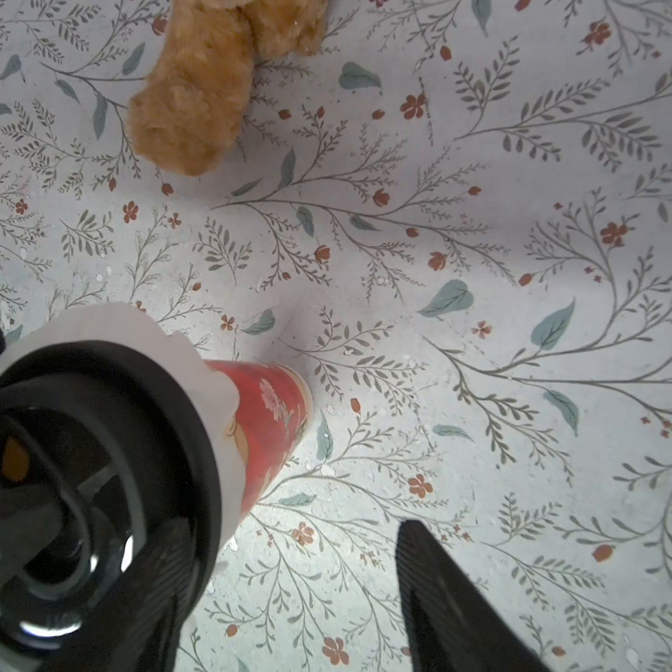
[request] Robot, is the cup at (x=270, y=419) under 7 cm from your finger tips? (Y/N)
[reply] N.
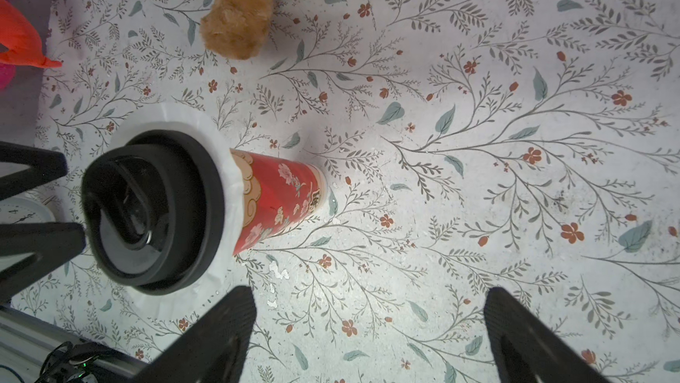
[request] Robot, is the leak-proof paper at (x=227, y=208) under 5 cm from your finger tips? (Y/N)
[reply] N.
